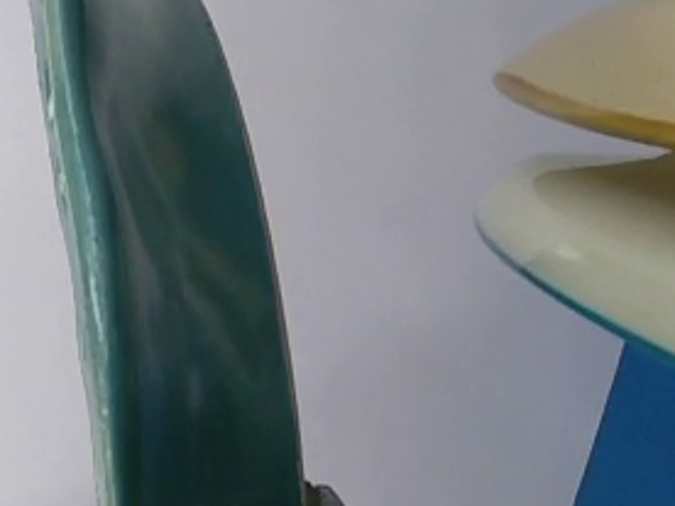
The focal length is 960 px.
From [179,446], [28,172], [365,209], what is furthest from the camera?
[365,209]

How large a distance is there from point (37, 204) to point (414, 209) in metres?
0.295

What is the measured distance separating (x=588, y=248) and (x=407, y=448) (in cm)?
70.2

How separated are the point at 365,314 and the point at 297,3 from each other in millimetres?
249

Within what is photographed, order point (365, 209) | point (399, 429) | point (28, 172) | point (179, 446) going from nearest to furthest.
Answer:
point (179, 446), point (28, 172), point (365, 209), point (399, 429)

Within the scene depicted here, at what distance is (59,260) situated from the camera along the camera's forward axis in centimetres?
73.4

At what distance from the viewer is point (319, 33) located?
0.734 metres

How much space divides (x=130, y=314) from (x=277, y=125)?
67.9cm

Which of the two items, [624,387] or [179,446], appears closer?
[179,446]

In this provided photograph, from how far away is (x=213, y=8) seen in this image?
717 mm

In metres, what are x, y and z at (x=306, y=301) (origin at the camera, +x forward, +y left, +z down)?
(0.781, 0.026, 0.041)

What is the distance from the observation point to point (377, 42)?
0.743m

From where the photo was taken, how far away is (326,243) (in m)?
0.773

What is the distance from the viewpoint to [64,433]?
0.769 metres

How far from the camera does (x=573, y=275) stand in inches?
5.83

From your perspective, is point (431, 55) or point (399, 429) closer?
point (431, 55)

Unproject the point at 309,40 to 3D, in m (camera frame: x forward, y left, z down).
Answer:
(0.734, 0.022, -0.158)

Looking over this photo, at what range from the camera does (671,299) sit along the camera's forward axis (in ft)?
0.440

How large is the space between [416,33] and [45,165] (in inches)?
11.72

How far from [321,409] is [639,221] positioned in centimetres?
67.5

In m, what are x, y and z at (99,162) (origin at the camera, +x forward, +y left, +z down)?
(0.074, 0.019, -0.007)

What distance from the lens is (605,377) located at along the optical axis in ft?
2.762
